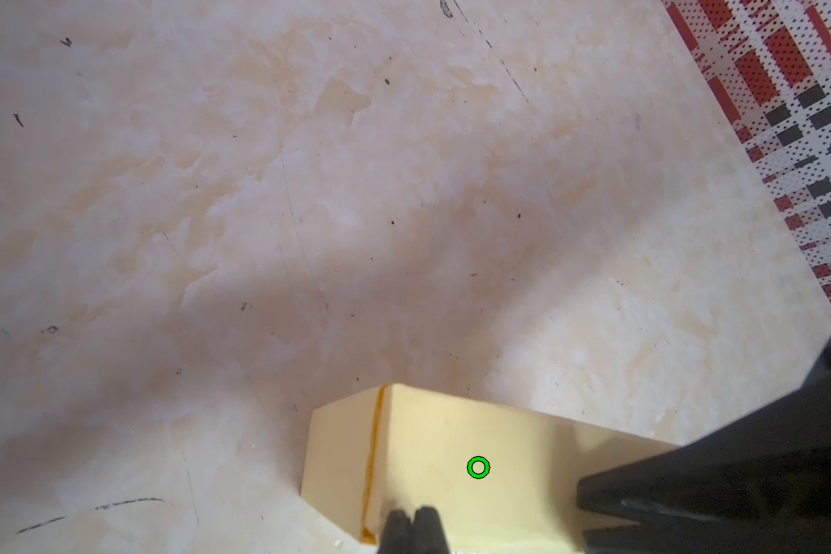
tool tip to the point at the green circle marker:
32 millimeters.
